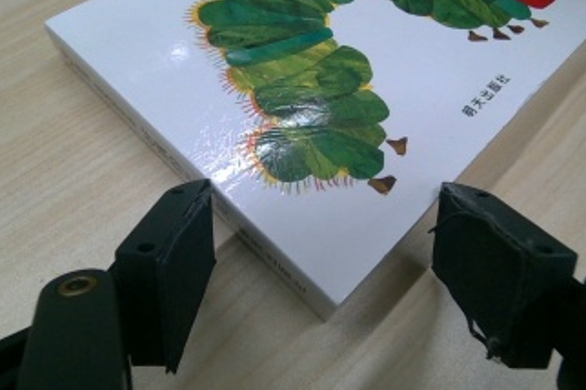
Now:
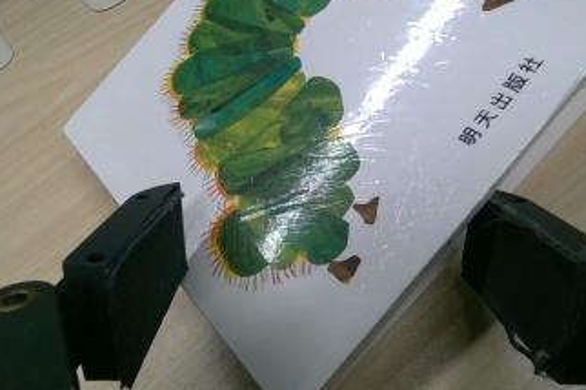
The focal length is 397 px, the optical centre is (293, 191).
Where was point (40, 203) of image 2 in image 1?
out of view
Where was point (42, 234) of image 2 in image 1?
out of view
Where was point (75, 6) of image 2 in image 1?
out of view
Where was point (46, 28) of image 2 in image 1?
out of view
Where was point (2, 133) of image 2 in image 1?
out of view
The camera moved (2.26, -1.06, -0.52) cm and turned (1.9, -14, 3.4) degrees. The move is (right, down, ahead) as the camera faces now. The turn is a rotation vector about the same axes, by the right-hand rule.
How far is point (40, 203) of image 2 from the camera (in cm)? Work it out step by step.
In image 1: out of view, so can't triangulate
Depth: about 15.1 cm
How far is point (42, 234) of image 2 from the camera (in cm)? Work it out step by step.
In image 1: out of view, so can't triangulate
Depth: about 14.3 cm
